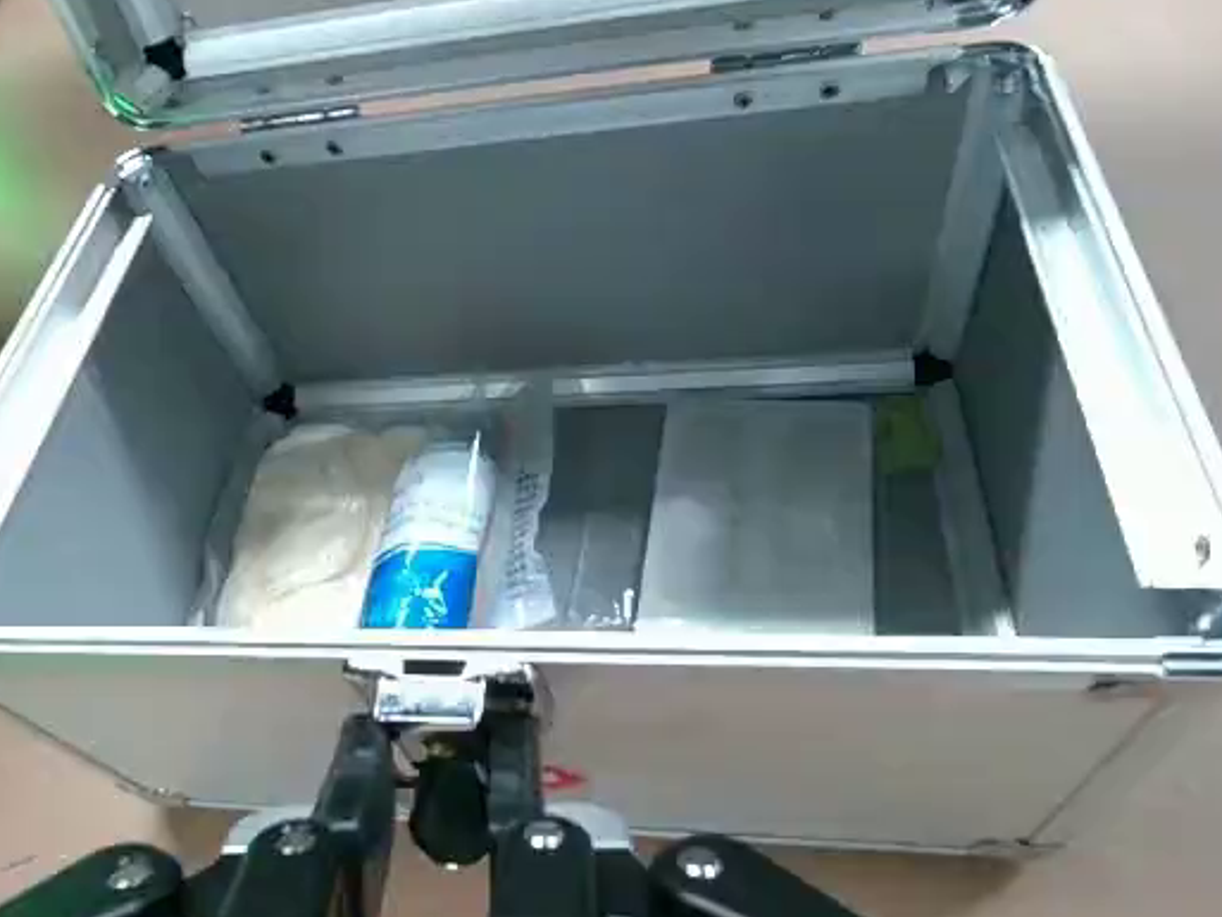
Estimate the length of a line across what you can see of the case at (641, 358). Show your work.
Real size ≈ 25.0 cm
Endpoints: (1, 358), (1177, 358)
Size in pixels = 1177 - 1 = 1176 px
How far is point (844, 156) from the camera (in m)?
0.243
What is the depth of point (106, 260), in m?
0.256
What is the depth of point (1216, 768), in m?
0.222
